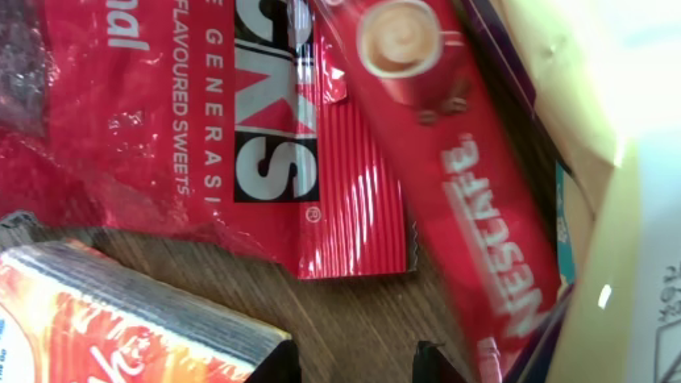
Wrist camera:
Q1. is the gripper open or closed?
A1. open

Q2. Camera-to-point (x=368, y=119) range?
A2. 9.7 centimetres

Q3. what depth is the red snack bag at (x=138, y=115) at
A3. 8.8 centimetres

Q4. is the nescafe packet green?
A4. no, it's red

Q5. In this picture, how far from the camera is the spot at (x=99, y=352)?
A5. 10.2 centimetres

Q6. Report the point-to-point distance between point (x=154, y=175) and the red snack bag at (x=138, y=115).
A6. 1.3 centimetres

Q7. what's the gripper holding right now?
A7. it doesn't seem to be holding anything, there's just bare surface between its fingertips.

